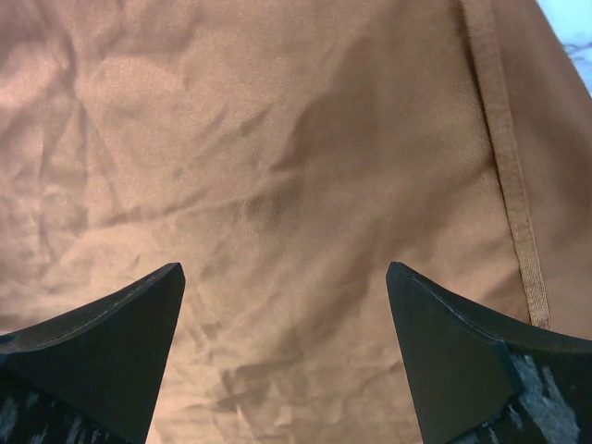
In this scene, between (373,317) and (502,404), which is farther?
(373,317)

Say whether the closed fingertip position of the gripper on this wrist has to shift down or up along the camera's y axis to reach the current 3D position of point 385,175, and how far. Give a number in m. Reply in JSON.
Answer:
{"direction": "up", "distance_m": 0.042}

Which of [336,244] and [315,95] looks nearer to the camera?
[315,95]

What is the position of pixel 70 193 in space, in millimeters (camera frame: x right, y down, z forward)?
(-132, -18, 209)

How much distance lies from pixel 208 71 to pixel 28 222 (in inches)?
6.36

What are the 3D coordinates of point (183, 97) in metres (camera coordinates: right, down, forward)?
(-0.054, -0.059, 0.168)

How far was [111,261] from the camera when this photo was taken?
0.230 m

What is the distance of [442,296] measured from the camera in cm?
10.3

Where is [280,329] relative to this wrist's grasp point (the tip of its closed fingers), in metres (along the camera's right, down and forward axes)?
(-0.005, 0.048, 0.082)

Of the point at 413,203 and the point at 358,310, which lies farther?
the point at 358,310

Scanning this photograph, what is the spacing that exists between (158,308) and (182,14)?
12.0cm

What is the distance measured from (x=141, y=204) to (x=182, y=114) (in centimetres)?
6.1

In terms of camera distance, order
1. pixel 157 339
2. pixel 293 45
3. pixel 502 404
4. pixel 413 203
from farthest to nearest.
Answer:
pixel 413 203
pixel 293 45
pixel 157 339
pixel 502 404

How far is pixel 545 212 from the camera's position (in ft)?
0.531

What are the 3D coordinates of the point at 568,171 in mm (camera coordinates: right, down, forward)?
(114, -22, 151)

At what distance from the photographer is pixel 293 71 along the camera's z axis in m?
0.154

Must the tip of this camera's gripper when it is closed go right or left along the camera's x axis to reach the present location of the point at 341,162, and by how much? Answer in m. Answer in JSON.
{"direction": "right", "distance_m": 0.026}

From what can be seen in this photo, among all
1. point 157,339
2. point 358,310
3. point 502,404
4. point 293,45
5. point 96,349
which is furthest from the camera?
point 358,310

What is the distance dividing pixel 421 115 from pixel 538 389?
0.397 ft

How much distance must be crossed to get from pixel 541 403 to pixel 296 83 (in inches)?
5.46

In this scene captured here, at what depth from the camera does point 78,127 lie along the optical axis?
0.187m

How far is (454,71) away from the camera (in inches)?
5.59

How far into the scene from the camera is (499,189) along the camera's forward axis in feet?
0.529

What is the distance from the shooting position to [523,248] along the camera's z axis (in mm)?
172

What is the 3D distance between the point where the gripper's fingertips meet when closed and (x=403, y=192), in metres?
0.069

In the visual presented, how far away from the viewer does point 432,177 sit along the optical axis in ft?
0.539

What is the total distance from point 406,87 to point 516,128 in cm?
4.8
